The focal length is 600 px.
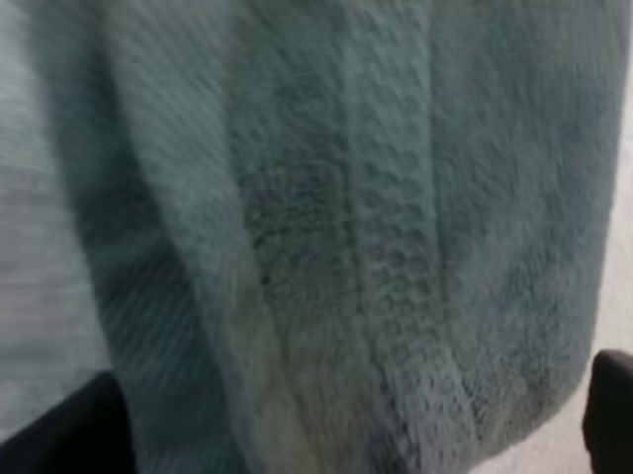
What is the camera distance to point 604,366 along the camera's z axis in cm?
8.8

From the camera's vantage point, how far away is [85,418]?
74 mm

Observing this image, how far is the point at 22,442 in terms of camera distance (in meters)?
0.07

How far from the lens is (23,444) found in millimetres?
67

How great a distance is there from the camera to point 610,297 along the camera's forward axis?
248 mm

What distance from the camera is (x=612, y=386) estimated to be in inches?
3.35

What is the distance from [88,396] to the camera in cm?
7.7

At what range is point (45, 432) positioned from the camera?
0.07 metres

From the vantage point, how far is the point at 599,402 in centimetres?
8.8
